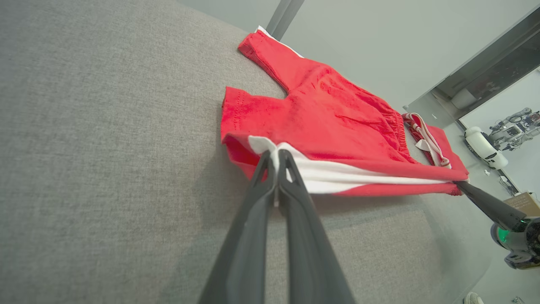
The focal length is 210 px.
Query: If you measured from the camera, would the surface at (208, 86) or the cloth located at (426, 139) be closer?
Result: the surface at (208, 86)
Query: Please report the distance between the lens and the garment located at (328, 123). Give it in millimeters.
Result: 253mm
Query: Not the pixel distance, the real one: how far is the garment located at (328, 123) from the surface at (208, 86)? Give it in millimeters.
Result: 146mm
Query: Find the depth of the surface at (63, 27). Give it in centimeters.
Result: 16.5cm
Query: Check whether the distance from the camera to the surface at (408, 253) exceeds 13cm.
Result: yep
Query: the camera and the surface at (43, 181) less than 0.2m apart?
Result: yep
